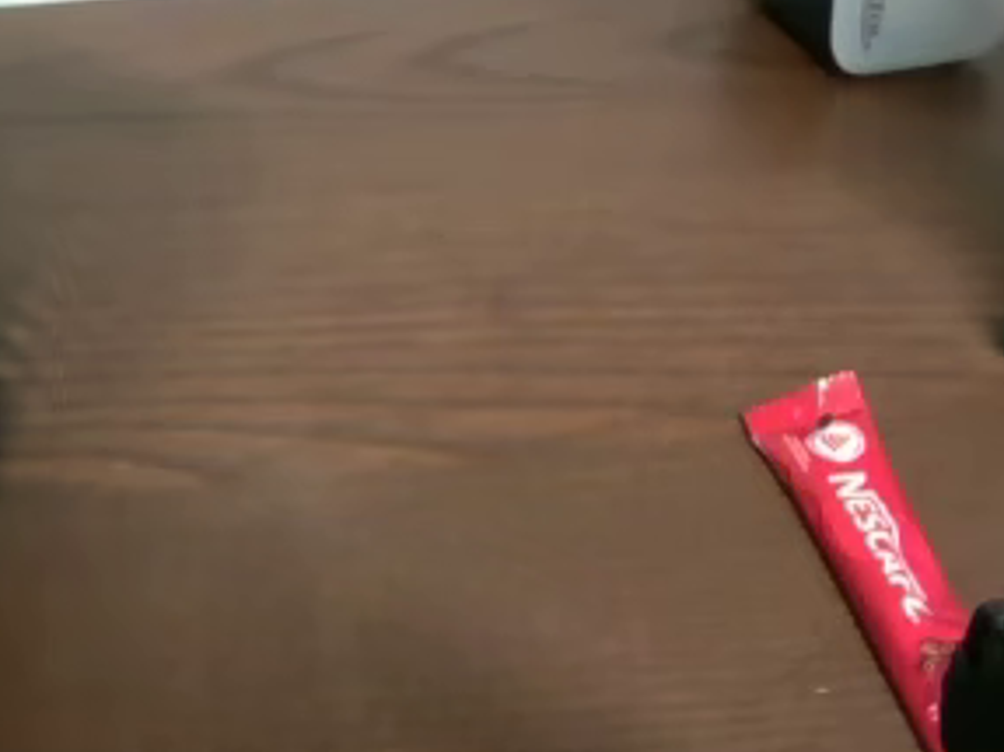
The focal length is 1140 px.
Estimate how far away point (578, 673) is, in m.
0.271
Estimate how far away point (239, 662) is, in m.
0.276
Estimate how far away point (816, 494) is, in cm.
30.0
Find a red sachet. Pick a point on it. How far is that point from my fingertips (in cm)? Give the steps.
Where the fingertips would meet: pixel (384, 662), depth ~ 9.5 cm
Red sachet: pixel (813, 431), depth ~ 31.3 cm
Forward = object depth - fingertip depth = 31.3 - 9.5 = 21.8 cm
Right of the fingertips ~ 11.6 cm
Down from the fingertips ~ 1.4 cm
Total distance = sqrt(forward**2 + right**2 + down**2) = sqrt(21.8**2 + 11.6**2 + 1.4**2) = 24.7 cm
